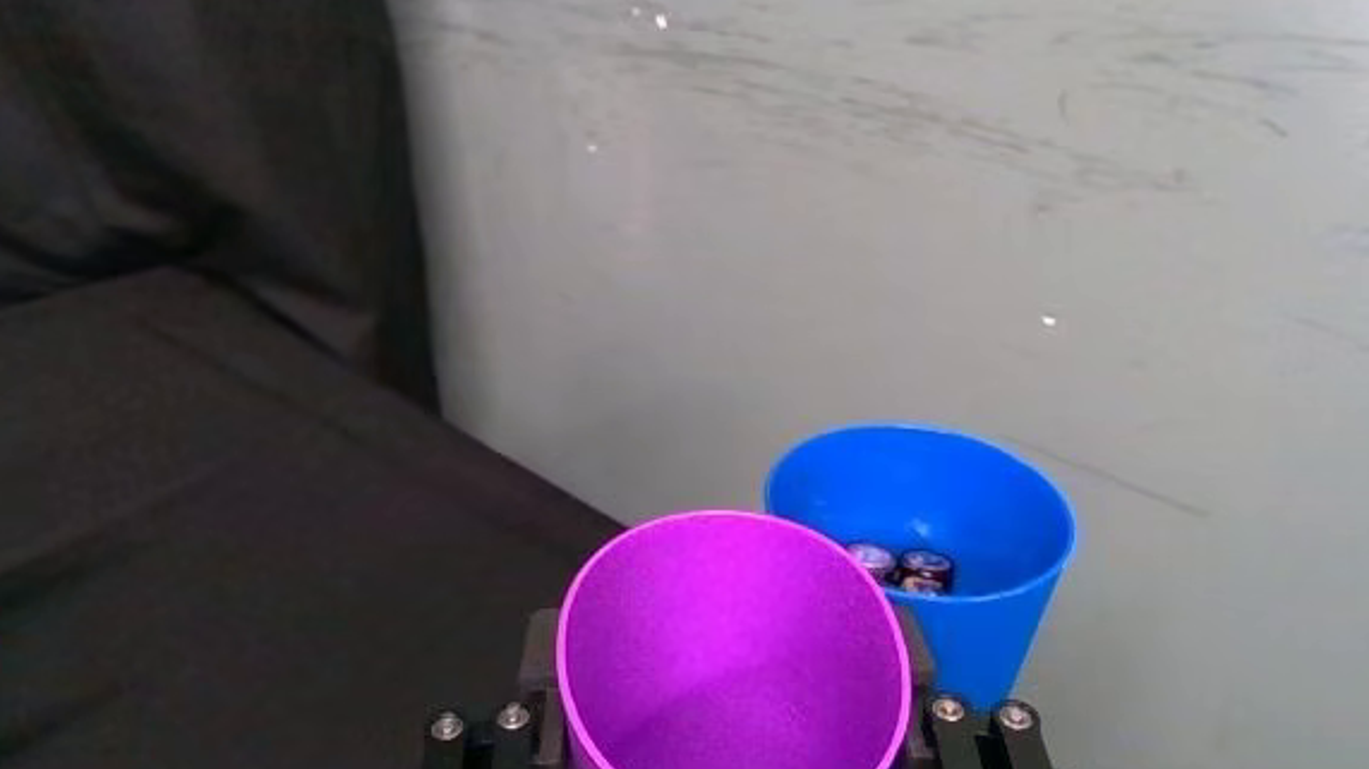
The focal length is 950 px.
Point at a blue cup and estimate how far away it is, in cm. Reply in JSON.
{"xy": [897, 487], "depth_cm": 22.5}
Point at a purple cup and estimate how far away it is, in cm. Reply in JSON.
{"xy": [732, 655], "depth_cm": 17.0}
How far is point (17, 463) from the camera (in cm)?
52.0
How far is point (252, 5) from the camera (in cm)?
66.1
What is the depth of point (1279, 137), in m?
0.443
